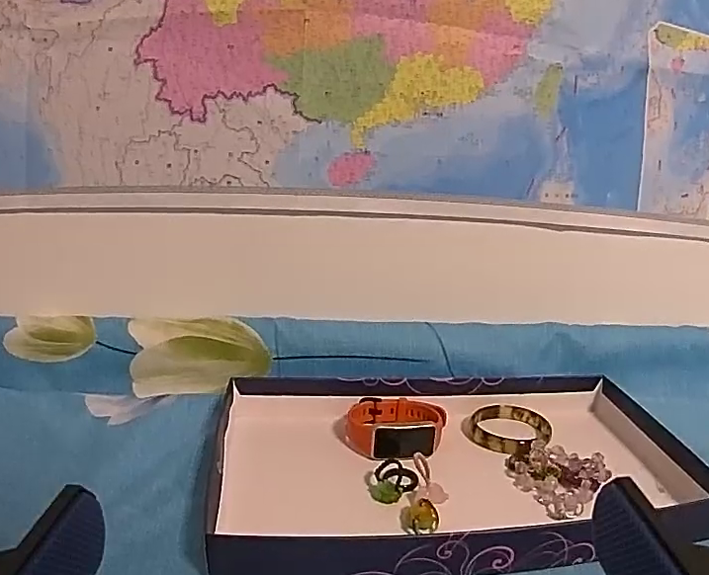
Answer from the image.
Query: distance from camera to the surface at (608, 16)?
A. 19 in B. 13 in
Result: A
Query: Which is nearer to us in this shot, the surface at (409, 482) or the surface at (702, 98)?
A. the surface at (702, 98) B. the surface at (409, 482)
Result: B
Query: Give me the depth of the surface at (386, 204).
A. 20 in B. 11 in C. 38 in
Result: A
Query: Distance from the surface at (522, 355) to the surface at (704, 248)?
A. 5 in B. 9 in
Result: B
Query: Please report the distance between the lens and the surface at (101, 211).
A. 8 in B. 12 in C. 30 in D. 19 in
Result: D
